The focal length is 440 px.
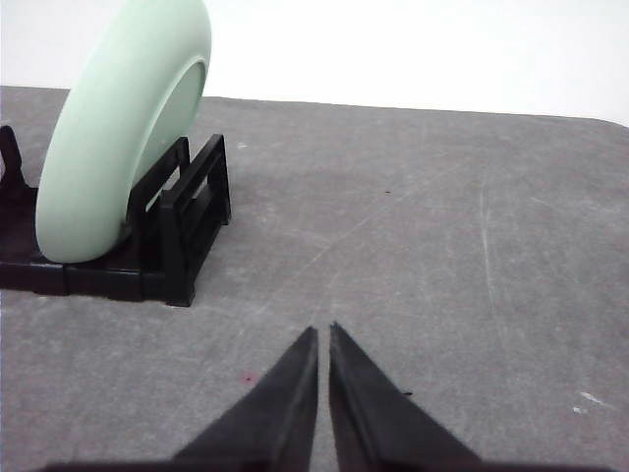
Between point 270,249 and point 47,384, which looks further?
point 270,249

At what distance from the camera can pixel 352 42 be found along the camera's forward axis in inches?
25.25

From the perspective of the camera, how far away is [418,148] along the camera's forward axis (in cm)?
55.0

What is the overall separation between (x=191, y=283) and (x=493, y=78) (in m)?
0.560

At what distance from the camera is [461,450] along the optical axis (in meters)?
0.069

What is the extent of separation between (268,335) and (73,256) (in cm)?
12.4

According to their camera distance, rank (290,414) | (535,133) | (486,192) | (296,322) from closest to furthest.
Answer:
1. (290,414)
2. (296,322)
3. (486,192)
4. (535,133)

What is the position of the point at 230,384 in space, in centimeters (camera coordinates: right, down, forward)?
(-5.1, 8.3, 24.7)

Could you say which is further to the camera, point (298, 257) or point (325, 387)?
point (298, 257)

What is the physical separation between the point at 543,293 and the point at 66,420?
0.311m

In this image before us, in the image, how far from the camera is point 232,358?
0.263 meters

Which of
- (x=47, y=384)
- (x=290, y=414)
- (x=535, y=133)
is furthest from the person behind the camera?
(x=535, y=133)

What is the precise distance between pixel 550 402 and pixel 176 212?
23.8 cm

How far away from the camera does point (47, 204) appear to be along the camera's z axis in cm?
22.1

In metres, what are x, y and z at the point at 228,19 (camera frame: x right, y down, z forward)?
(-0.134, -0.305, 0.632)

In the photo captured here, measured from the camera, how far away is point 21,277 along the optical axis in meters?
0.298

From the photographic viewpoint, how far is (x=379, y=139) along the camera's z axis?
22.61 inches

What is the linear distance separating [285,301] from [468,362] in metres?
0.123

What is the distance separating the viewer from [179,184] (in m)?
0.279

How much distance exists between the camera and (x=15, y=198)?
37.6cm

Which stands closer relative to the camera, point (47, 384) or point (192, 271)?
point (47, 384)

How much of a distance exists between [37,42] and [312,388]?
0.764m

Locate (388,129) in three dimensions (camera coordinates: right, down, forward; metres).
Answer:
(0.089, -0.144, 0.605)
